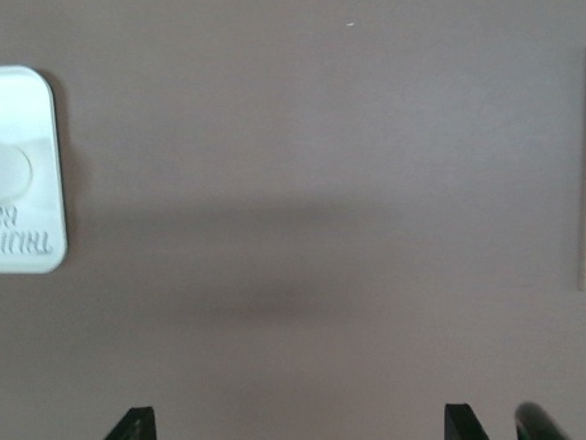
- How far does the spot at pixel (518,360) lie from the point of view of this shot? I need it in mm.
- The spot at pixel (518,360) sits about 486 millimetres away.
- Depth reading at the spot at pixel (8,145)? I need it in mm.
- The depth is 552 millimetres.
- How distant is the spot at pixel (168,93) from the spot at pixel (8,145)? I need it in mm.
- It's about 187 millimetres.
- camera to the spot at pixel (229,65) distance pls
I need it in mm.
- It's about 508 millimetres away.
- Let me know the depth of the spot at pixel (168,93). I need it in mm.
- 523 millimetres or so.
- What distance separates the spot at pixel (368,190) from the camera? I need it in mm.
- It's about 496 millimetres away.
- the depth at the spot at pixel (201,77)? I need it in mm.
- Its depth is about 515 millimetres.
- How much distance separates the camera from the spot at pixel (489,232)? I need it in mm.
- Approximately 478 millimetres.
